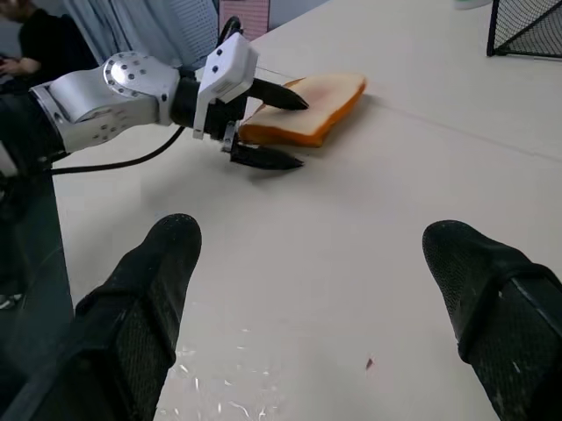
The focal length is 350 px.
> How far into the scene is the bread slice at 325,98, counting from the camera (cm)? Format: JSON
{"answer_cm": 39.4}
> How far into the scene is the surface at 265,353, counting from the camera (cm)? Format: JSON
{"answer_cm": 22.7}
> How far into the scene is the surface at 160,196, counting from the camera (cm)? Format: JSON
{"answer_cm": 38.9}
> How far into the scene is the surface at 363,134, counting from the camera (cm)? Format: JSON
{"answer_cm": 36.5}
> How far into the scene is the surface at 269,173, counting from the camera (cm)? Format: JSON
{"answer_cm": 36.0}
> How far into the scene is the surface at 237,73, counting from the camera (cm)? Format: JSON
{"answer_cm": 29.8}
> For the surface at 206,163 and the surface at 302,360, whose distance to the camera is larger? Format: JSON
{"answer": "surface at 206,163"}
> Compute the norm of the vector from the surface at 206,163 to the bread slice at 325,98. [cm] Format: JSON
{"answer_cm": 15.6}
